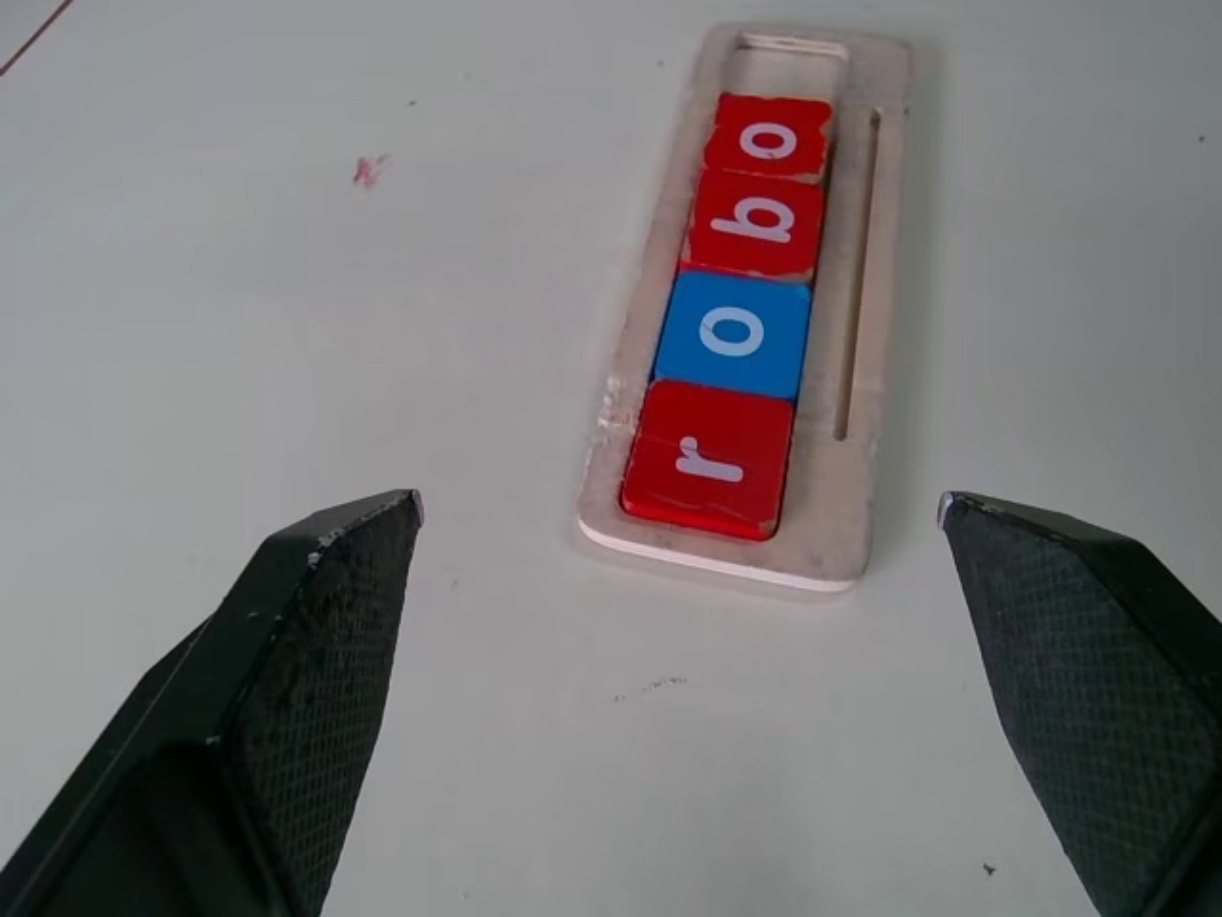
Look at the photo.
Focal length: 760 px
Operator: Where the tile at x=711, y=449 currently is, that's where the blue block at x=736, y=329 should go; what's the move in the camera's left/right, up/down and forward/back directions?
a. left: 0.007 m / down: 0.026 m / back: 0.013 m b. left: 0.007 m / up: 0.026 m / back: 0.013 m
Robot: a. left: 0.007 m / down: 0.026 m / back: 0.013 m
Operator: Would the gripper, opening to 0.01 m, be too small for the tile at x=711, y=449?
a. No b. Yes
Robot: b. Yes
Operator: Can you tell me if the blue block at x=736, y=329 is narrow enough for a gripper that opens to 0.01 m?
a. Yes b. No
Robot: b. No
